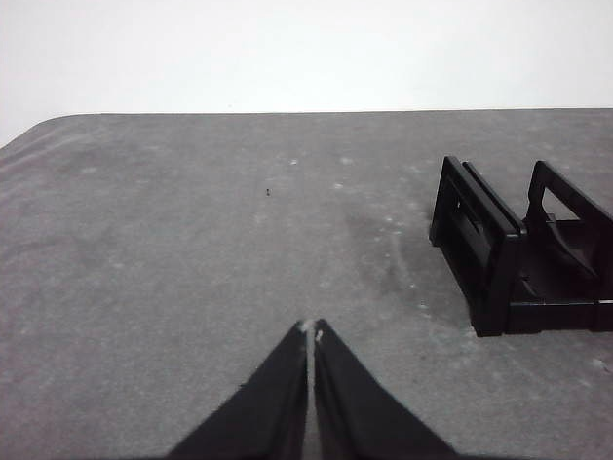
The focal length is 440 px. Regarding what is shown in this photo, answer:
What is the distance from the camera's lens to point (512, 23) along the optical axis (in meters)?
0.674

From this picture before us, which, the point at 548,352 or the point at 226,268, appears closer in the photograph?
the point at 548,352

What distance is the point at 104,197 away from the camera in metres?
0.466

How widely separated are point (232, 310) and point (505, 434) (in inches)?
7.29

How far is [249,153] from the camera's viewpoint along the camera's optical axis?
572 millimetres

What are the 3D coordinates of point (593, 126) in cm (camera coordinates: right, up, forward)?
(43.1, 15.6, 66.2)

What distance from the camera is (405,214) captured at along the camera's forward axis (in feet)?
1.425

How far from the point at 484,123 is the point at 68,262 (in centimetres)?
58.9

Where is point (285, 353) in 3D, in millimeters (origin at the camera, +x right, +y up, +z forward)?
(-5, -28, 100)

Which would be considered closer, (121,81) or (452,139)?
(452,139)

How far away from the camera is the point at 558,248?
34.6 cm

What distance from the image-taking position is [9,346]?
0.288m

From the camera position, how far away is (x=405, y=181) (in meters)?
0.499

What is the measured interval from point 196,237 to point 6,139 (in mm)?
537

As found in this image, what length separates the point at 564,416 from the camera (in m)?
0.243

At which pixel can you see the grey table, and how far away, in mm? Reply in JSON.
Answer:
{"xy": [187, 238], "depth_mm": 398}

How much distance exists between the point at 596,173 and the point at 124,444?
0.549 metres

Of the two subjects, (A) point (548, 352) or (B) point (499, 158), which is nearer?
(A) point (548, 352)
